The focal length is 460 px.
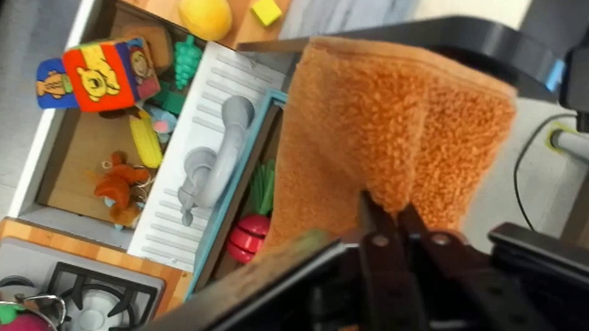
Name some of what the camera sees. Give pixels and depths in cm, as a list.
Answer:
- towel (368, 133): 15.7 cm

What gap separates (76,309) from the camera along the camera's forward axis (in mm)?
604

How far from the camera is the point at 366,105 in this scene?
15.6cm

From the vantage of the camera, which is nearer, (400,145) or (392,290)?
(392,290)

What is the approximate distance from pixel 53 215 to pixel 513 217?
1.24m

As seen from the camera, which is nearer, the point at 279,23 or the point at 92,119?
the point at 279,23

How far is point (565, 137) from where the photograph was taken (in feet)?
4.31

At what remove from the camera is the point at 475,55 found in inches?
6.09

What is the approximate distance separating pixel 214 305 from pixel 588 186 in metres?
1.54

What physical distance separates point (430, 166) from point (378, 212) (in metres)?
0.03

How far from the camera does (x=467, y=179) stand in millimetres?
164

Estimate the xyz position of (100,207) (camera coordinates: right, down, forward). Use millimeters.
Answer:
(-281, 61, 681)

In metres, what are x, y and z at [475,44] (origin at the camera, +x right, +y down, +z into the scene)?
(0.061, -0.041, 0.151)

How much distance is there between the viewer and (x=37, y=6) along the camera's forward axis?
0.99m

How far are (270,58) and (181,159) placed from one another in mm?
219

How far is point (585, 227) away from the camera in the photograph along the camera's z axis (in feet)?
4.19

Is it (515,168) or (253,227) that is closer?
(253,227)

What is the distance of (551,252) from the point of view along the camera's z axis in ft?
0.37
